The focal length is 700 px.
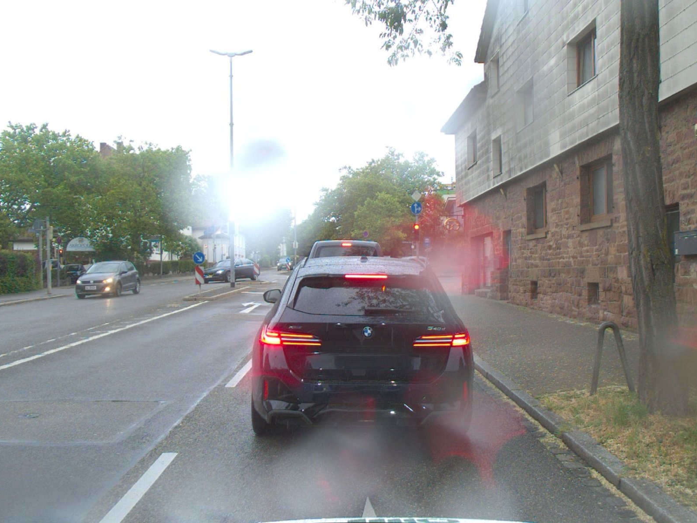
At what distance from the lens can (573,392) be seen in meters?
7.44

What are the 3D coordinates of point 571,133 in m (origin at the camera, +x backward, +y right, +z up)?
(-14.88, 4.77, 2.60)

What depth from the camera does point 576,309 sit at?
15.1 m

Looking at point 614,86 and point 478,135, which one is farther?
point 478,135

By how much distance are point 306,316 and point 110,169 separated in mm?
55742

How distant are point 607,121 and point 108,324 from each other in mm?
11187

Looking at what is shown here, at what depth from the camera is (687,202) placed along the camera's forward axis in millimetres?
10764

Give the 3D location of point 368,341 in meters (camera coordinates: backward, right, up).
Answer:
(-5.31, 0.15, -0.57)

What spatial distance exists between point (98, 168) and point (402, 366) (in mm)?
56148

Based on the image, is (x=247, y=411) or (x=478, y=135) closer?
(x=247, y=411)

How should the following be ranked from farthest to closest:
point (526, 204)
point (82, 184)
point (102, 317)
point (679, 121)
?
point (82, 184) → point (526, 204) → point (102, 317) → point (679, 121)

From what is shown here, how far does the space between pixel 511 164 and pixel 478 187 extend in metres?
3.85

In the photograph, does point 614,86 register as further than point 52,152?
No

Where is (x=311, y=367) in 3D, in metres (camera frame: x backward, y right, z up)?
(-5.25, -0.28, -0.75)

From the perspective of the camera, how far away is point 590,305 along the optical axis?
14.5 m

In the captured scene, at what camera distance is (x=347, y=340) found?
17.4 ft

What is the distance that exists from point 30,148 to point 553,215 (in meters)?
47.9

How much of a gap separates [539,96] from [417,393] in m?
13.5

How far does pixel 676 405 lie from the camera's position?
18.1 feet

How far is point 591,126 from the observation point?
13827 millimetres

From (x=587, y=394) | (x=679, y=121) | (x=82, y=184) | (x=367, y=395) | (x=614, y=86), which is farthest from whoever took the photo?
(x=82, y=184)

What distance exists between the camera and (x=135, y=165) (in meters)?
57.9

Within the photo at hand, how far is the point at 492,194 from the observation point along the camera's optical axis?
74.3 ft
